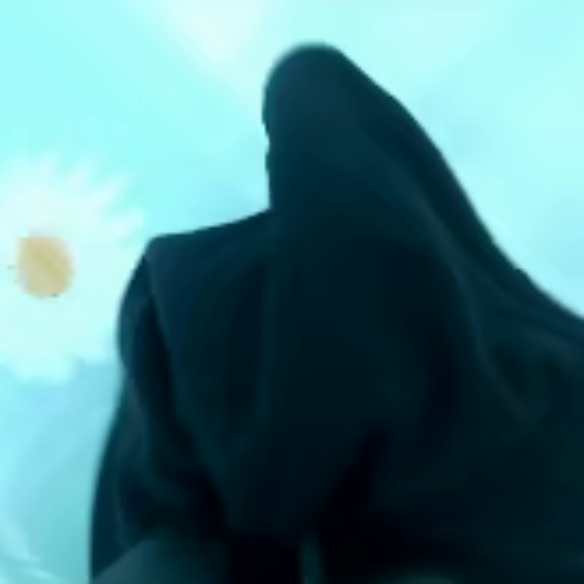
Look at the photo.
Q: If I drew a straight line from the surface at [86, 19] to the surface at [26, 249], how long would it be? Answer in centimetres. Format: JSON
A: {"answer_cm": 13.1}
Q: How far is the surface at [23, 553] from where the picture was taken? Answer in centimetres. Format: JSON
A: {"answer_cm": 43.3}
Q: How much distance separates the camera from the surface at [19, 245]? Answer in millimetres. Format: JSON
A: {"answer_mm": 447}
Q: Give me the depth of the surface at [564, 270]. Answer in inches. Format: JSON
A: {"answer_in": 14.6}
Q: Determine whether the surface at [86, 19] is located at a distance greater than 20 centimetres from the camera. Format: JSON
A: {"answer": true}
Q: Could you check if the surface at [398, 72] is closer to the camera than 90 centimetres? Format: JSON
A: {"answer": true}
